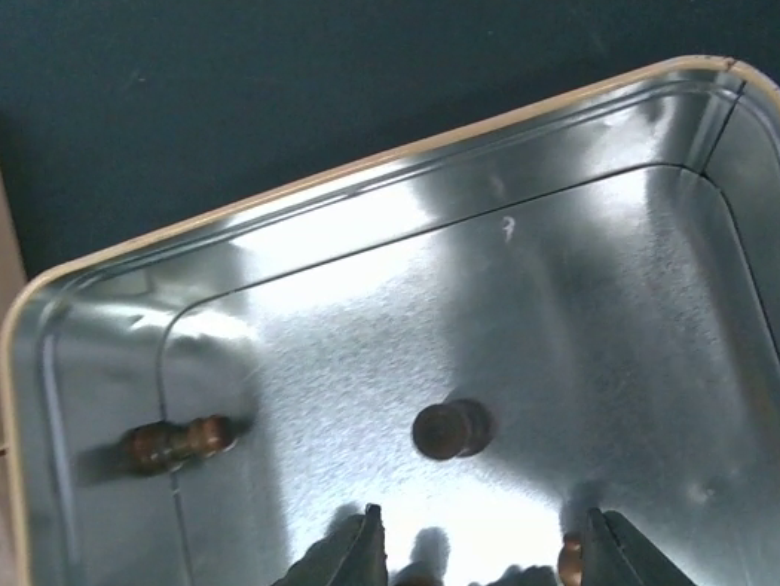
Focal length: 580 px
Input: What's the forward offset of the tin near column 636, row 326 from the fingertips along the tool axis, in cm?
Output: 7.5 centimetres
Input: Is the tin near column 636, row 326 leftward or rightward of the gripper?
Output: right
